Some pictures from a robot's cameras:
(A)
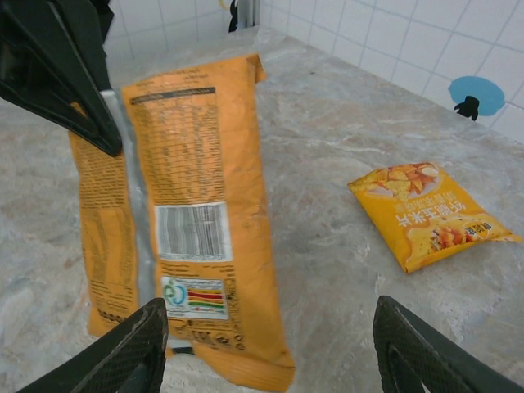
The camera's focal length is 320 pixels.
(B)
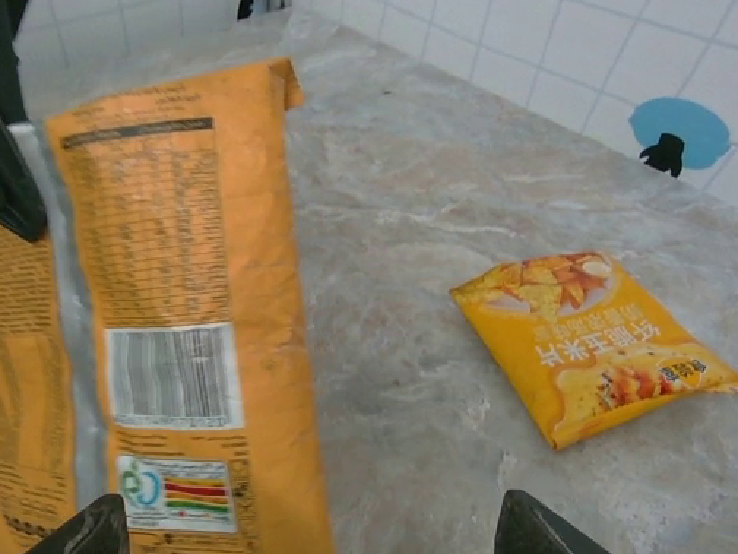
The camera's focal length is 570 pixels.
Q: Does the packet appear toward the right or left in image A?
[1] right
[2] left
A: [1] right
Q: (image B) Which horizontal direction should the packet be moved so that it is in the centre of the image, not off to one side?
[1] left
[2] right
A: [1] left
